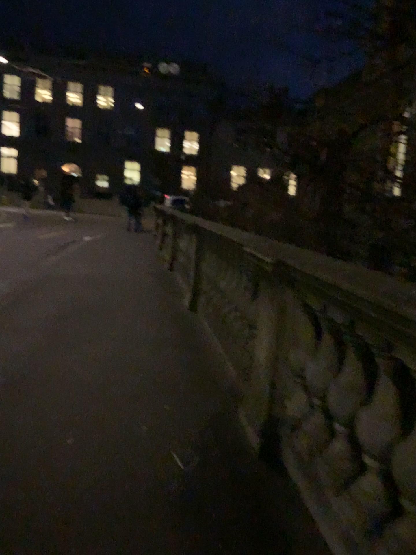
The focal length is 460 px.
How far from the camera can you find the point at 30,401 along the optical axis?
297 cm

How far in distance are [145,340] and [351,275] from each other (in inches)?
109

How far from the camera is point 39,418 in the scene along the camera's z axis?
2746 mm

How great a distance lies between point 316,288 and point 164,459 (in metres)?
1.16

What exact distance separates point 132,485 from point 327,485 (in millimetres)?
881

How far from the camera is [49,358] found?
12.4 ft

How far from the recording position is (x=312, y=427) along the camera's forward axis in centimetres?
226

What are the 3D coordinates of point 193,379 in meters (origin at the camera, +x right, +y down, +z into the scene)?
(-0.11, 0.81, 3.47)

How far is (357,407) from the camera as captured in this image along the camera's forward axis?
1.87m

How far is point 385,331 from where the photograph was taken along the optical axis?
5.20 ft

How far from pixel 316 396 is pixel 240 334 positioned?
1.60m

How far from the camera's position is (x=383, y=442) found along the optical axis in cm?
164

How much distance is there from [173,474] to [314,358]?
0.90 metres

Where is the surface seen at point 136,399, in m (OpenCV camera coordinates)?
(-0.47, 0.85, 3.08)

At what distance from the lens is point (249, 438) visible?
2643 mm

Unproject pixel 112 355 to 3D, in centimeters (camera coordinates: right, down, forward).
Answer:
(-79, 70, 388)

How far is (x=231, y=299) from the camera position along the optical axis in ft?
14.1

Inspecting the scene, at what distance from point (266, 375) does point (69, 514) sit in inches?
58.5
